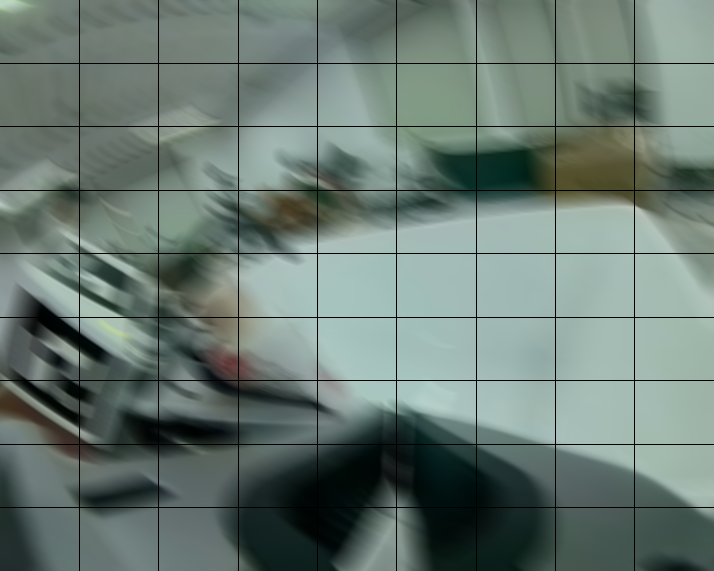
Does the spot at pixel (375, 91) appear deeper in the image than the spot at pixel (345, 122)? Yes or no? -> No
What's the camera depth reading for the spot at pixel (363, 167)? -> 3.53 meters
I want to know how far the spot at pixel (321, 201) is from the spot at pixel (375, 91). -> 1.80 meters
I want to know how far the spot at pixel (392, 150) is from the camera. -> 3.12 meters
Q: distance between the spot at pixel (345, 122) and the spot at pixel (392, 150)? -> 1.26 meters
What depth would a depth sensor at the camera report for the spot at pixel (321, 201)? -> 3.73 meters
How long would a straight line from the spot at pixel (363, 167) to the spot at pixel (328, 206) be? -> 0.74 meters
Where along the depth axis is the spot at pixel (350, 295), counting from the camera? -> 1.15 meters
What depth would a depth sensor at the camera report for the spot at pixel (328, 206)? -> 3.77 meters
